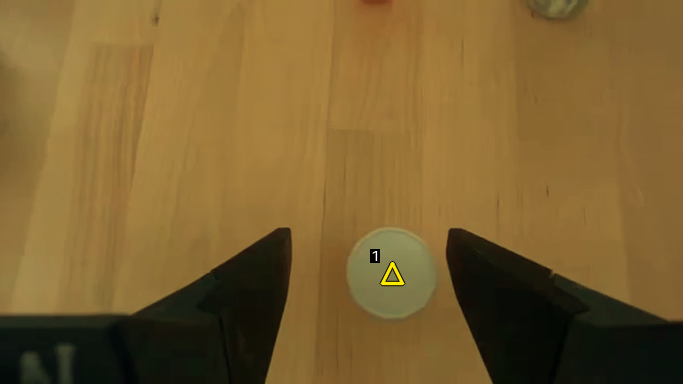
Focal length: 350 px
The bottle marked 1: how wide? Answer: 25 millimeters
